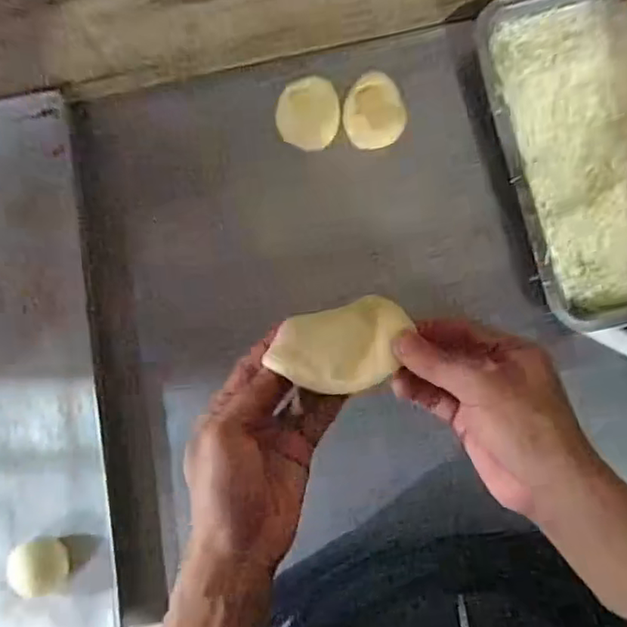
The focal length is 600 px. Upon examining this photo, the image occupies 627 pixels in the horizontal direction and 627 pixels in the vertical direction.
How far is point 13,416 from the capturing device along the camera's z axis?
2.050 feet

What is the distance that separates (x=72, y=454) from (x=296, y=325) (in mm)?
359

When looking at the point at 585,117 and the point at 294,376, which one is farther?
the point at 585,117

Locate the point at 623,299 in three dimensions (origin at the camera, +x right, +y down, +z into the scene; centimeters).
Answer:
(29.4, -1.3, 56.6)

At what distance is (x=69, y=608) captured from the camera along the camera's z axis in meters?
0.58

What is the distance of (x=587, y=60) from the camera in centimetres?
59.8

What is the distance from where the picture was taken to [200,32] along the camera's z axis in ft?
2.05

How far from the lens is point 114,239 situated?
64.2cm

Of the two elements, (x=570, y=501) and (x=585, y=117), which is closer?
(x=570, y=501)

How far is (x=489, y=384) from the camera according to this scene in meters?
0.34

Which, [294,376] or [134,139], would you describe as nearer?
[294,376]

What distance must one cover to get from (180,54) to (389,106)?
0.775 ft

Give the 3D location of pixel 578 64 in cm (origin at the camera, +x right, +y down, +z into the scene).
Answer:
(26.7, -25.1, 60.0)

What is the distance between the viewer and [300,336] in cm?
38.4

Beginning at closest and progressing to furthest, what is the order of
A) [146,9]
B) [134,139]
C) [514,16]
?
[146,9], [514,16], [134,139]

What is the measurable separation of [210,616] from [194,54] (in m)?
0.57

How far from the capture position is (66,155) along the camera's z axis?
0.64m

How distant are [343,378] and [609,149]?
0.39 m

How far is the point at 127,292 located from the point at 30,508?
0.787 feet

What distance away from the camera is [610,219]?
1.895ft

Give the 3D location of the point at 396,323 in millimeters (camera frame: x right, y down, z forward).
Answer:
(52, 6, 372)

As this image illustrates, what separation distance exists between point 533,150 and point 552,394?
352 mm

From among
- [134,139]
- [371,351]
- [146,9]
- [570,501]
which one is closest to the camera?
[570,501]
